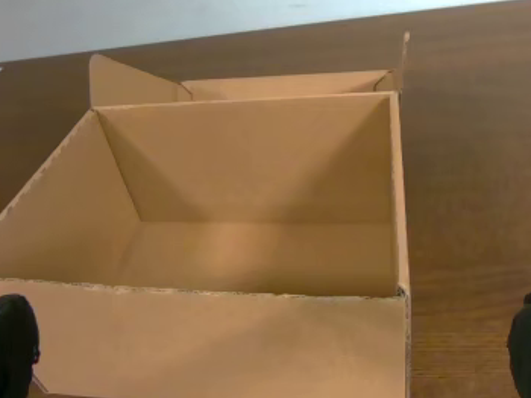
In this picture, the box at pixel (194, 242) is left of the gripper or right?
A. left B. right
A
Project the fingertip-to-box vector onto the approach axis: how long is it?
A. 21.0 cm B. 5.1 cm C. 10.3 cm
A
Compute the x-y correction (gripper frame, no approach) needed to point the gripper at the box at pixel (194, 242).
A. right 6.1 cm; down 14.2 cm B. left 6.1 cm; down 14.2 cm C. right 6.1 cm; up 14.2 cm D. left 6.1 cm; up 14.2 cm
B
